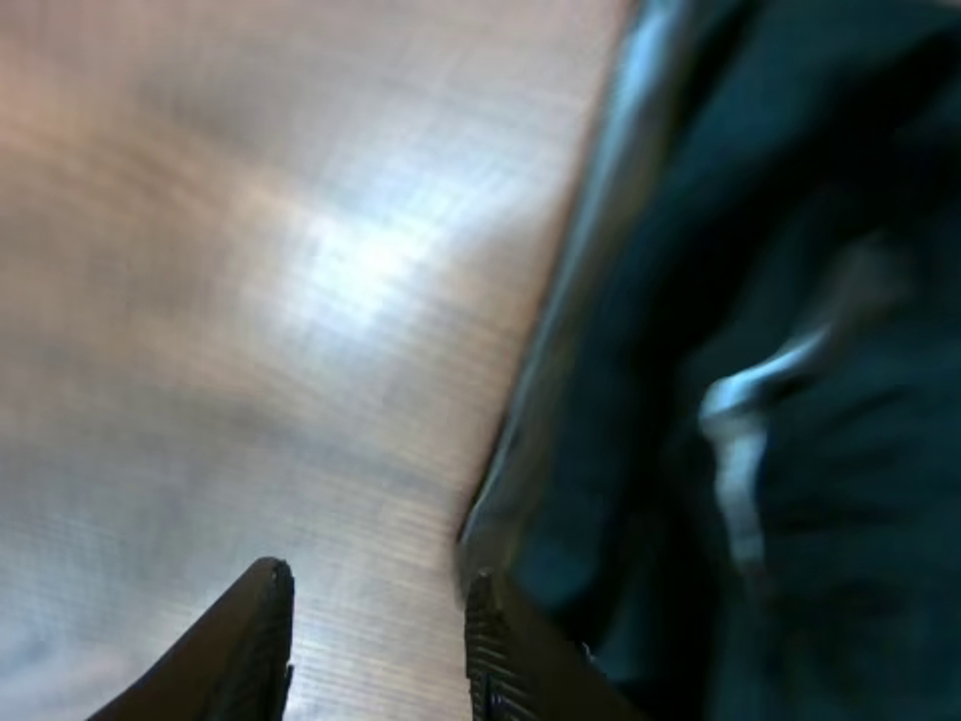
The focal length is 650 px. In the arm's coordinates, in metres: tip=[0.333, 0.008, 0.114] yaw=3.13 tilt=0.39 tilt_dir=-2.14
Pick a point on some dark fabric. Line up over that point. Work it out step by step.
Dark fabric: pixel (851, 141)
Going straight down, the gripper lands at: (302, 419)
Gap right in the picture ~ 0.202 m
Gap up in the picture ~ 0.098 m
Picture right, in the arm's axes = (cos(yaw), sin(yaw)) = (cos(3.13), sin(3.13)) = (-1.000, 0.012)
Picture up, in the arm's axes = (-sin(yaw), cos(yaw)) = (-0.012, -1.000)
Move = gap right * picture right + gap up * picture up = 0.202 * (-1.000, 0.012) + 0.098 * (-0.012, -1.000) = (-0.203, -0.096) m
Target = tip + move = (0.333, 0.008) + (-0.203, -0.096) = (0.130, -0.088) m
Length of the move = sqrt((-0.203)**2 + (-0.096)**2) = 0.225 m
Already lined up (within 0.02 m)? 0.225 >= 0.02, so no
